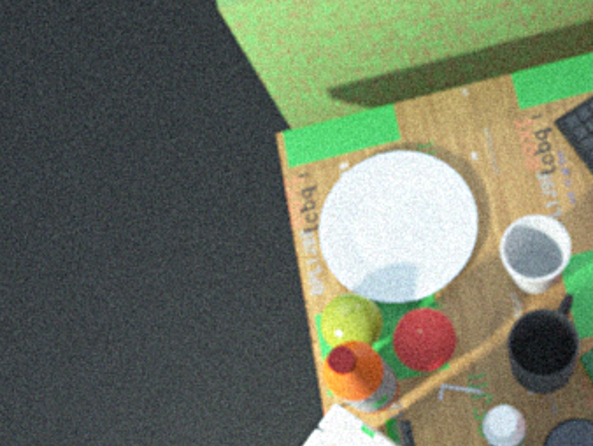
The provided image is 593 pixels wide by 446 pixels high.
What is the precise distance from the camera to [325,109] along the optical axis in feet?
4.448

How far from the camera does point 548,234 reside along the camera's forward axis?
0.990 metres

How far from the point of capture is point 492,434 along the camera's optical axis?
2.873 ft

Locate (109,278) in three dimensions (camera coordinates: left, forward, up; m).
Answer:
(0.433, 2.047, -0.134)

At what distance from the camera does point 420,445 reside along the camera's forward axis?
3.285ft

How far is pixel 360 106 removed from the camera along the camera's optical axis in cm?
136.0

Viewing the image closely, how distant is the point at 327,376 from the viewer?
3.023ft

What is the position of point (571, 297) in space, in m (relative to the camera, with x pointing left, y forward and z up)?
(-0.314, 0.930, -0.083)

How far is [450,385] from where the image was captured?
3.337ft

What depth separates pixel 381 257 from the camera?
1.098m

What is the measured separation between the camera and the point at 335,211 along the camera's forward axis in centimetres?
112.9
